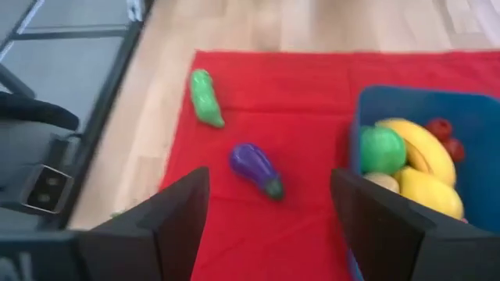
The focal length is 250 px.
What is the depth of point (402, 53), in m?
0.35
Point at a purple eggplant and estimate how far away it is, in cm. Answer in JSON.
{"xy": [248, 161], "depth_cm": 26.9}
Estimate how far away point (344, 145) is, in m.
0.29
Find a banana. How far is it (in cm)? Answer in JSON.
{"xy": [430, 159], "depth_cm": 24.4}
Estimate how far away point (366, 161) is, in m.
0.25
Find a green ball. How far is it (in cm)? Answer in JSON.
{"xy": [383, 144], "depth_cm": 24.0}
